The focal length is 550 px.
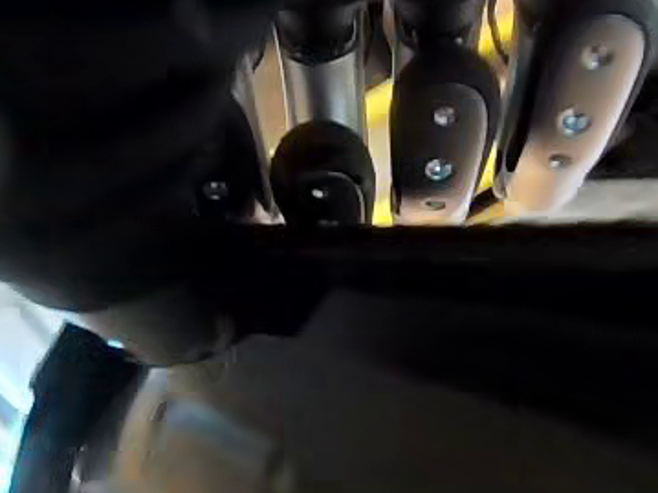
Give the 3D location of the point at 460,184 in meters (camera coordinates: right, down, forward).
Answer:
(0.023, -0.011, 0.095)

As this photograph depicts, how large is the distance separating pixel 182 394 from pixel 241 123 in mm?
47

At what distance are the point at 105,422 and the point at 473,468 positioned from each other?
94 mm

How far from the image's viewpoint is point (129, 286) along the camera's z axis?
7.3 cm

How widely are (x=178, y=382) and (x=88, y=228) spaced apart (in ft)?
0.132

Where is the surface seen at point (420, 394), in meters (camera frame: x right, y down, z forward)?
(0.011, 0.018, 0.067)

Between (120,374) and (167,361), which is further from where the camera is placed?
(120,374)

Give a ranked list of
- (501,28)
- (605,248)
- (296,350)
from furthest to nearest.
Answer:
(501,28)
(296,350)
(605,248)

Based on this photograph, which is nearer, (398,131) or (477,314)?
(477,314)

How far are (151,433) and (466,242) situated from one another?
2.72 inches

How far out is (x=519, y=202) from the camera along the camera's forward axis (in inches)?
3.76

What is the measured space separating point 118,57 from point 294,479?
0.188 ft

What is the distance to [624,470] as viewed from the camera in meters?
0.050

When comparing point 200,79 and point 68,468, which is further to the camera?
point 68,468

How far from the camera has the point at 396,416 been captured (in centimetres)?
6.9

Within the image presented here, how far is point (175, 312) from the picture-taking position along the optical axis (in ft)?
0.260

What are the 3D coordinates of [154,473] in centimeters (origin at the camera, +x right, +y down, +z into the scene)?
(-3.0, 3.9, 9.7)

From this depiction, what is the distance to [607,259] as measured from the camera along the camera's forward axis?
57 mm

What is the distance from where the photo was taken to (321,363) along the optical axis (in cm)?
7.9

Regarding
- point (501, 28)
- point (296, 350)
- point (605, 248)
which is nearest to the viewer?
point (605, 248)

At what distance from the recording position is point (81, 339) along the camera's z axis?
0.460 ft

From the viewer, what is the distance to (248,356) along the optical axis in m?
0.087

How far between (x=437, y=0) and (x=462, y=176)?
0.108 feet
